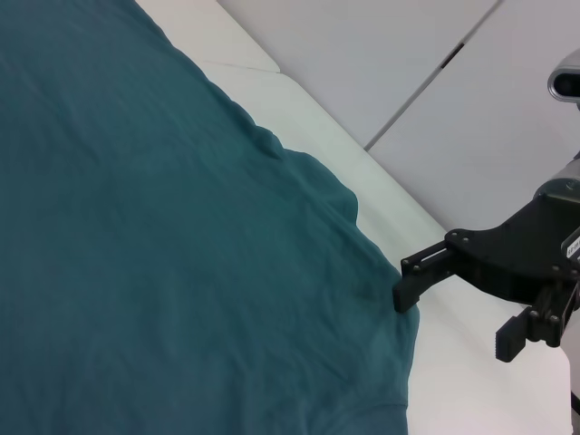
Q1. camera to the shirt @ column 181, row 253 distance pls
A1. 367 millimetres.

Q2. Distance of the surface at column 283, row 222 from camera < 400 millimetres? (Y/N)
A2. N.

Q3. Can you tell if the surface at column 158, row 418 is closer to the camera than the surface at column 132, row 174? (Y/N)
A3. Y.

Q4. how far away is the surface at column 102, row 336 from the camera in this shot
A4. 277 millimetres.

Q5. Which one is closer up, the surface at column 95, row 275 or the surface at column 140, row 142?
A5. The surface at column 95, row 275.

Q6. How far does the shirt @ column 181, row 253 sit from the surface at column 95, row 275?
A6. 73 millimetres.

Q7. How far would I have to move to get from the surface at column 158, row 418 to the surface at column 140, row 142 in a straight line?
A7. 233 millimetres.

